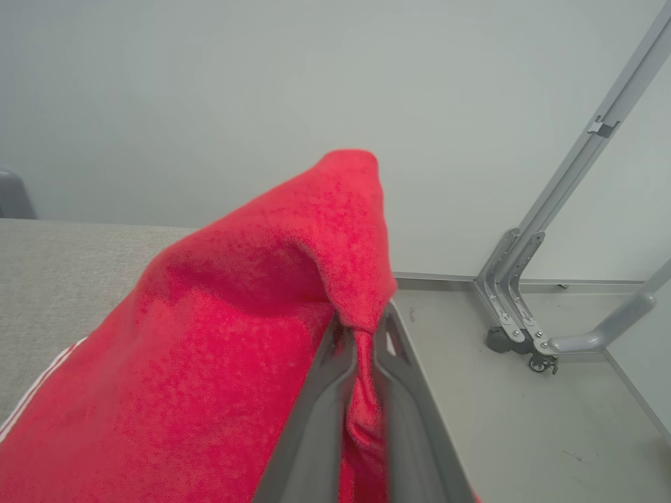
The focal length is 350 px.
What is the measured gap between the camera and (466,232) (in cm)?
76.5

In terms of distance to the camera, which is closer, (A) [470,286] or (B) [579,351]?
(B) [579,351]

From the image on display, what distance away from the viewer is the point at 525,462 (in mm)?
589

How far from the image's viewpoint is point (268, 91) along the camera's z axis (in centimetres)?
53.6

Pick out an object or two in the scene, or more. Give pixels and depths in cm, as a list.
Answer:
- floor (540, 420): 66.2 cm

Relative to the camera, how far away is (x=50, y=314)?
231mm

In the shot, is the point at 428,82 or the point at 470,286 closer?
the point at 428,82

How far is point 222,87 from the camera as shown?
1.721ft

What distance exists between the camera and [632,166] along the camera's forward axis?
69.5 cm

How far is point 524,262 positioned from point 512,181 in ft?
0.805

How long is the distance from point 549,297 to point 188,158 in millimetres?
1015

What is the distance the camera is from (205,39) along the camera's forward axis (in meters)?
0.487

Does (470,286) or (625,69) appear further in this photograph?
(470,286)

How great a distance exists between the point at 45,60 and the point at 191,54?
18.6cm

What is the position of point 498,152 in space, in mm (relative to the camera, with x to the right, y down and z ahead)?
(307, -187, 645)

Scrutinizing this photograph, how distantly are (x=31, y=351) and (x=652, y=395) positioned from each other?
96.6 centimetres

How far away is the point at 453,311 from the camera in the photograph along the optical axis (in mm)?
861

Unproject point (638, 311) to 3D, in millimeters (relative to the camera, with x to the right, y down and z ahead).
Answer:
(634, 123, 663)
